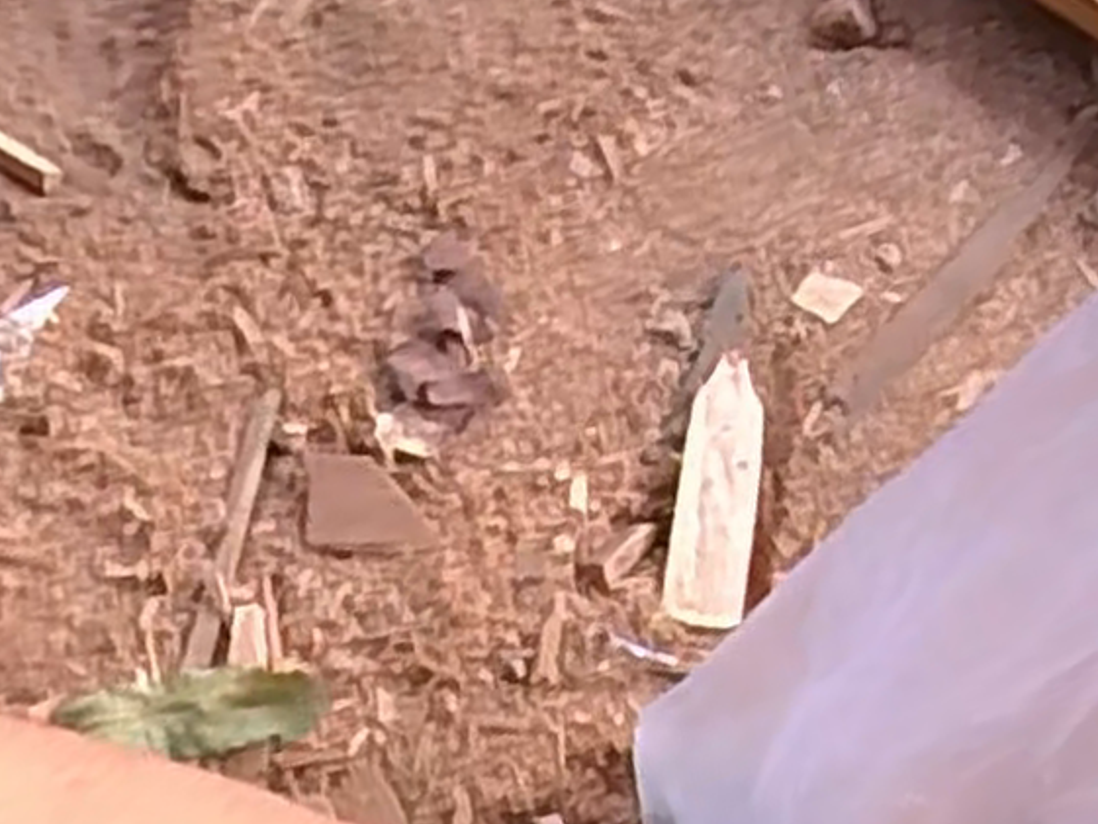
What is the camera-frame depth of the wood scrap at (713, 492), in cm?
48.7
